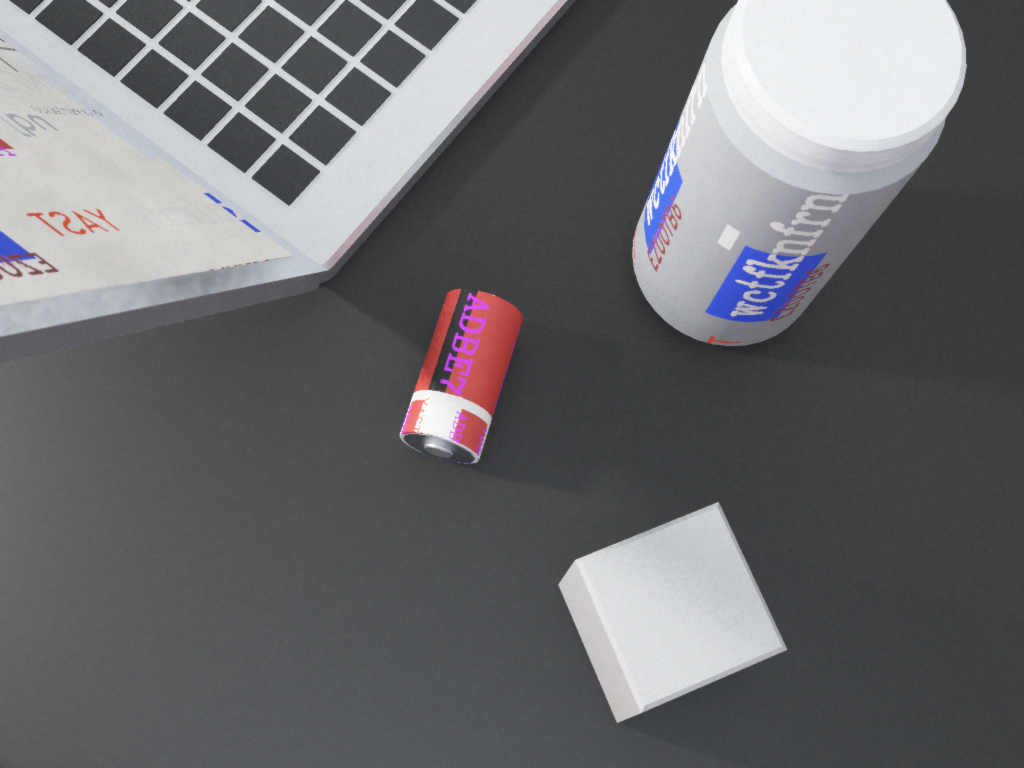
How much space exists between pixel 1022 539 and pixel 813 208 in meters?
0.161

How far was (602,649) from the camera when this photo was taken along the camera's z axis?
38.4cm

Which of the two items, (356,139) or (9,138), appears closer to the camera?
(9,138)

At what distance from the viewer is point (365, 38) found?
0.457 meters

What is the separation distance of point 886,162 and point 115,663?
26.4 centimetres

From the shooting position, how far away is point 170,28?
453 mm

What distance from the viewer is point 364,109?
449mm

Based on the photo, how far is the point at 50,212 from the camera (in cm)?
33.9

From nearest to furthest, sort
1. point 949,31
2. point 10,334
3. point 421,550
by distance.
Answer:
point 10,334 → point 949,31 → point 421,550

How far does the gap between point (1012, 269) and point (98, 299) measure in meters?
0.313

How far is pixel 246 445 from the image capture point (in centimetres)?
42.3

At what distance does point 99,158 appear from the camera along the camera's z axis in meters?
0.395

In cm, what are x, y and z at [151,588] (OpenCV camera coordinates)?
(-11.1, 6.3, 40.7)

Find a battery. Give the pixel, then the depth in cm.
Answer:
[462,376], 40.9 cm

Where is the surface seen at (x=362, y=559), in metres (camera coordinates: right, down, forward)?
(-0.047, 0.055, 0.415)

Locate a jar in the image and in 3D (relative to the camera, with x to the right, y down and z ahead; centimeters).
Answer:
(791, 156), at (6.9, -5.6, 32.5)

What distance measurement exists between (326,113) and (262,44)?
34 mm

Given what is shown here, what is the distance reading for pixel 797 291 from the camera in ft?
1.307

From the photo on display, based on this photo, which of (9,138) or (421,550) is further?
(421,550)
